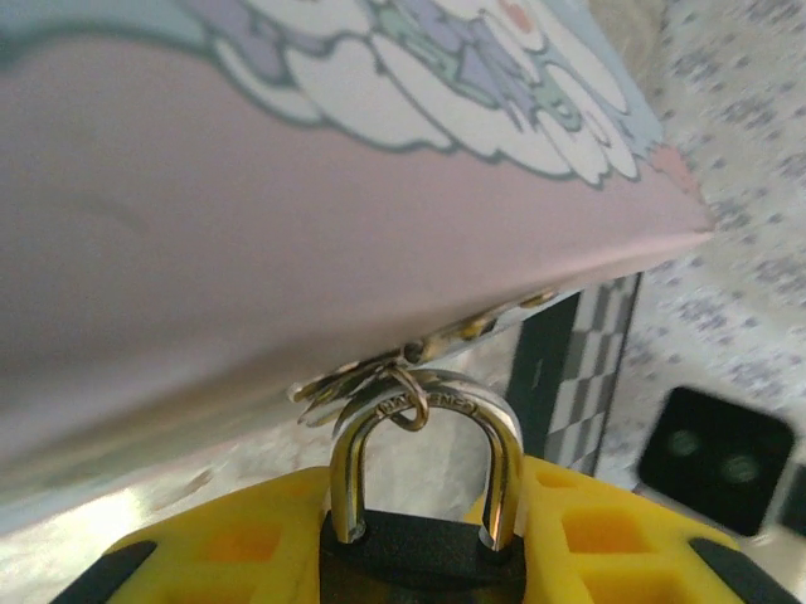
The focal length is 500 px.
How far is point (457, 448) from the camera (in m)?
0.34
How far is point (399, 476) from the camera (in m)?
0.29
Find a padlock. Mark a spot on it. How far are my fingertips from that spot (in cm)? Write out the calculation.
Where the fingertips would meet: pixel (410, 485), depth ≈ 9.3 cm
Padlock: pixel (379, 556), depth ≈ 6.8 cm
Ahead = object depth − fingertip depth = 6.8 − 9.3 = -2.5 cm
Right of the fingertips ≈ -0.5 cm
Down from the fingertips ≈ 0.1 cm
Total distance = √(ahead² + right² + down²) = √((-2.5)² + (-0.5)² + 0.1²) = 2.6 cm
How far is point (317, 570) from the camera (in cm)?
6.4
